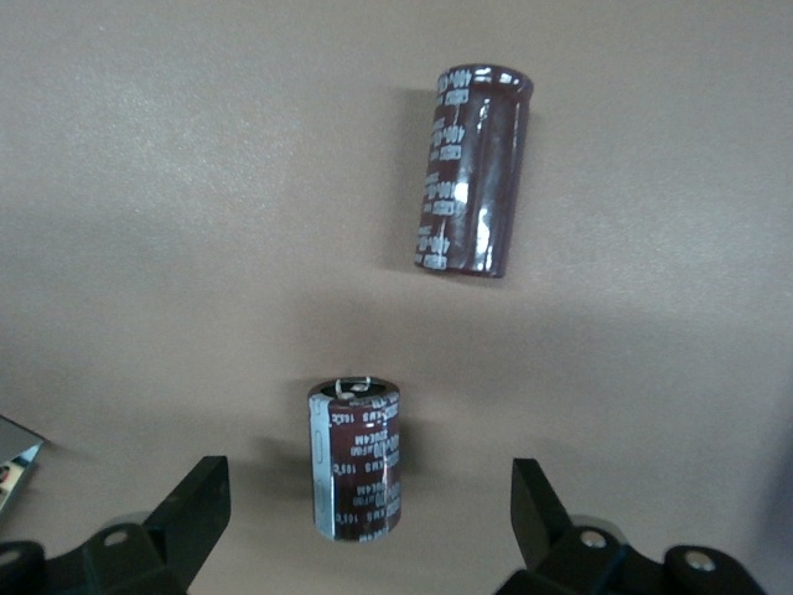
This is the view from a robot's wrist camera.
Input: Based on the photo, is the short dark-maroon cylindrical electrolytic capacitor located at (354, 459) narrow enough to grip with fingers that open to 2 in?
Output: yes
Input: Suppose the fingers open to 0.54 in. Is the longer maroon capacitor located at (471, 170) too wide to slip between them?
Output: yes
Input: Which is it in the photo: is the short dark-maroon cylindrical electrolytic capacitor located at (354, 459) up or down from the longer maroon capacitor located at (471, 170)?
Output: down
